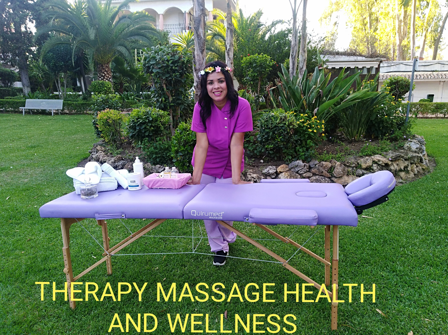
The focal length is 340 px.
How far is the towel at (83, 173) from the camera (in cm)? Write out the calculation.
Edge pixels: (66, 171), (101, 176)
Actual size ≈ 24.8 cm
Size in pixels = sqrt((101 - 66)^2 + (176 - 171)^2) = 35 px
Depth = focal length * actual size / size in pixels = 340 * 24.8 / 35 = 240.9 cm
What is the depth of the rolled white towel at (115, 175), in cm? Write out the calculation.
Edge pixels: (103, 164), (128, 185)
Actual size ≈ 23.4 cm
Size in pixels = sqrt((128 - 103)^2 + (185 - 164)^2) = 33 px
Depth = focal length * actual size / size in pixels = 340 * 23.4 / 33 = 241.1 cm
